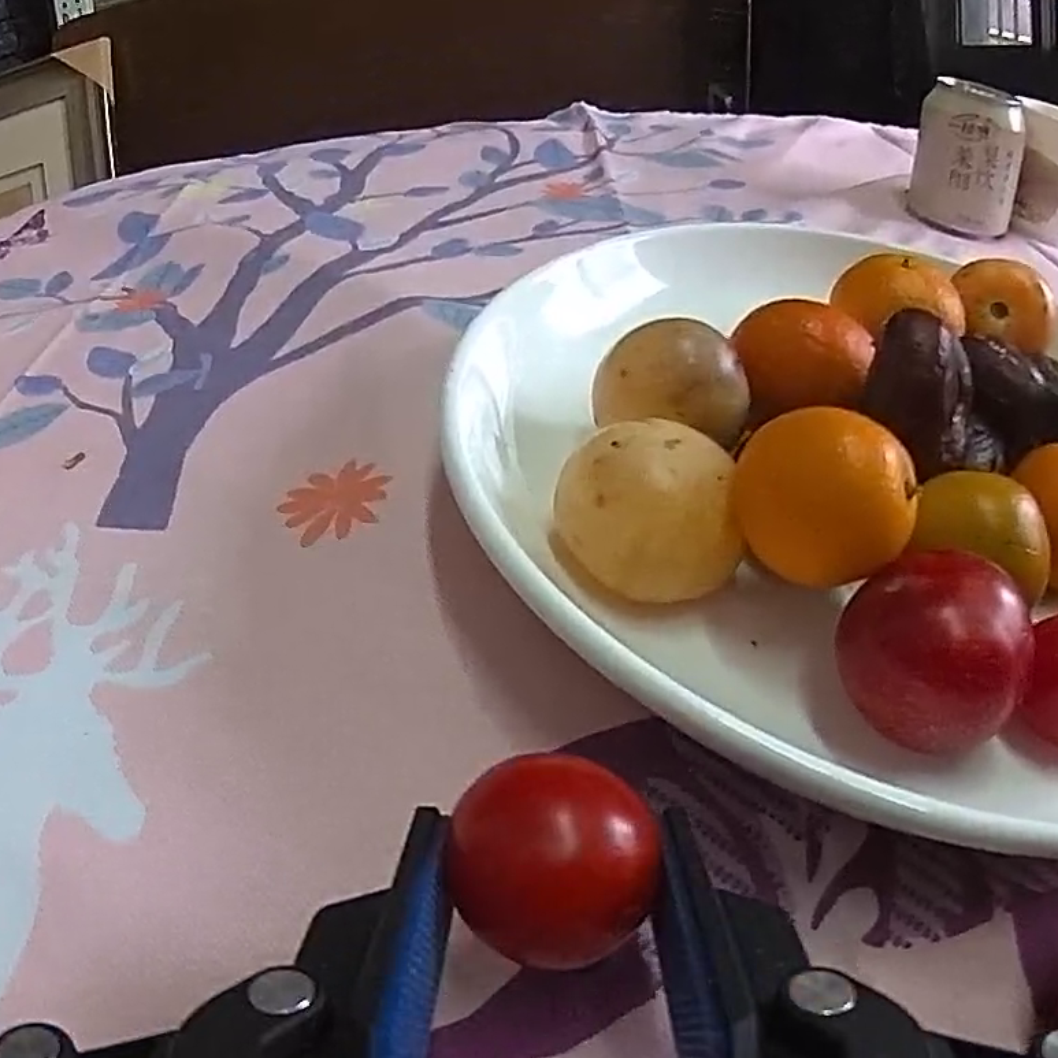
**Question:** teleop here, will the red tomato at pixel (548, 841) fit between the pads at 1cm open?
**Answer:** no

**Question:** Which is nearest the camera out of the drink can and the white plate?
**Answer:** The white plate is closer to the camera.

